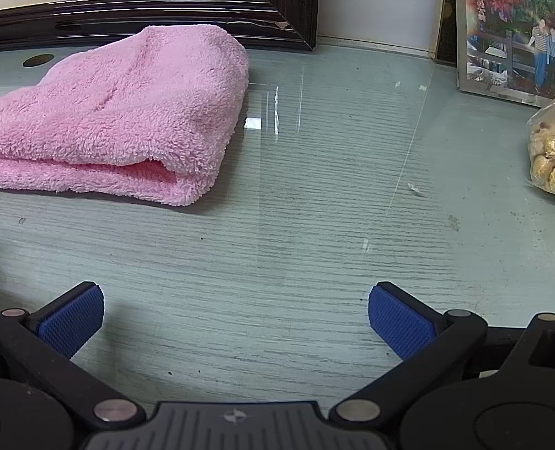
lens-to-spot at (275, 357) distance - 5.9 inches
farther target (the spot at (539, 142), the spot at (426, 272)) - the spot at (539, 142)
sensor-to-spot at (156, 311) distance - 6.3 inches
